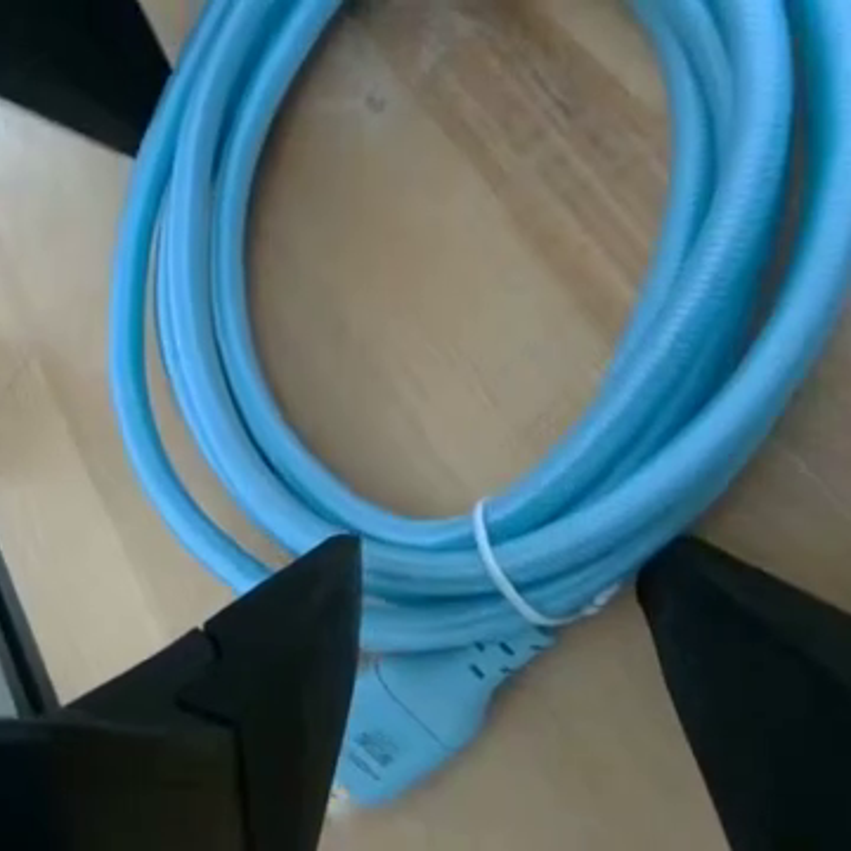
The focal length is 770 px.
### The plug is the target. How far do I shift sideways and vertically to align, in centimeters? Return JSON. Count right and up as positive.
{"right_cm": -1.2, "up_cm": -2.4}

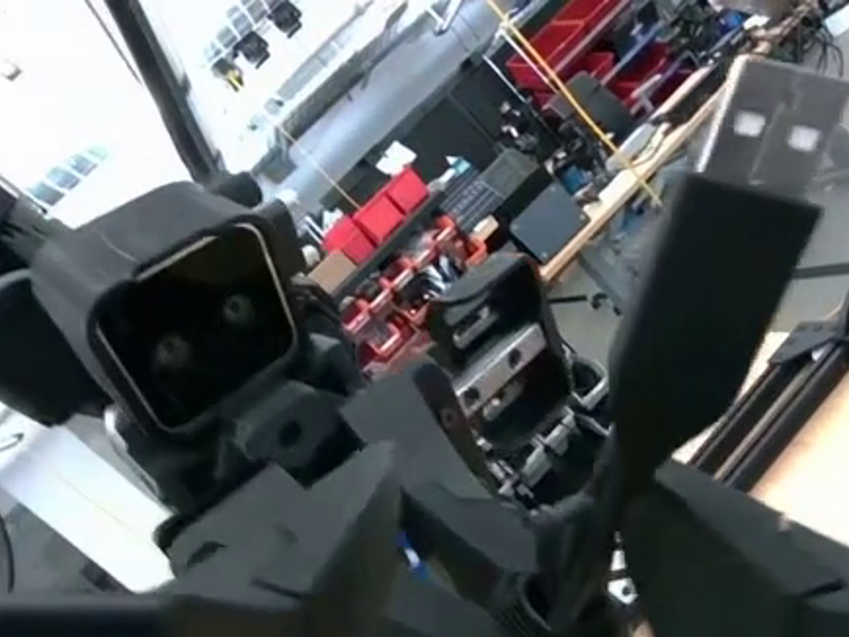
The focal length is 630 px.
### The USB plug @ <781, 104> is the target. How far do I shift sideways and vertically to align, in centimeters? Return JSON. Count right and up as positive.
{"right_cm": 2.6, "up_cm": 5.7}

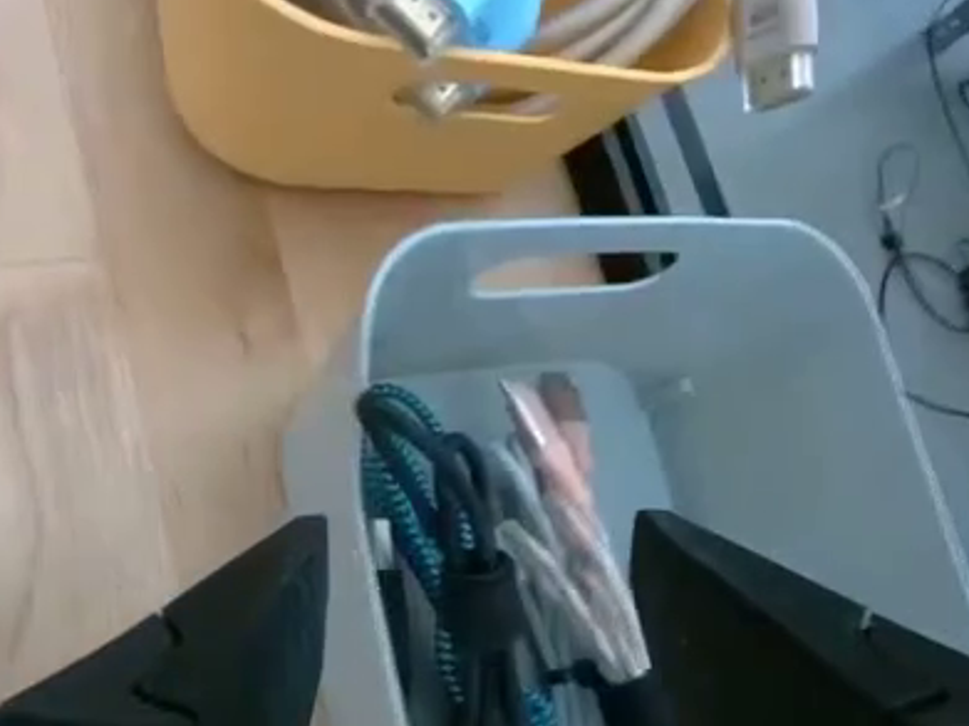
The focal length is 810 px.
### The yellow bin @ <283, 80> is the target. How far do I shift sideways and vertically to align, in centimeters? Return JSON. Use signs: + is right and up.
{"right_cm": -3.7, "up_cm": 6.1}

